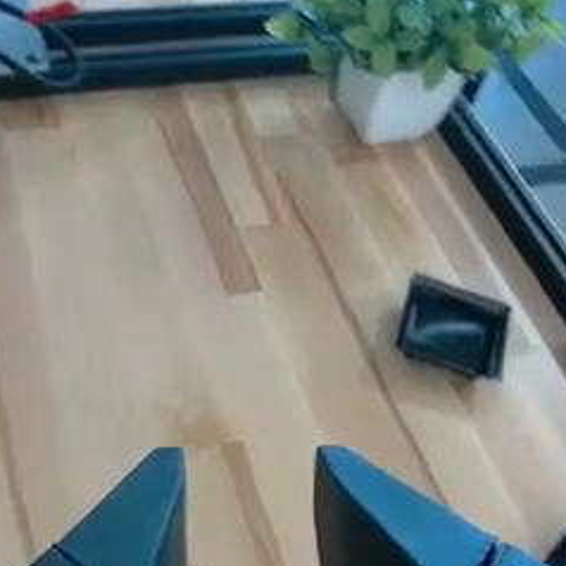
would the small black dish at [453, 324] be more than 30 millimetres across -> yes
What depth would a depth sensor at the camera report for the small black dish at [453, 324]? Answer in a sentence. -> Its depth is about 464 millimetres.
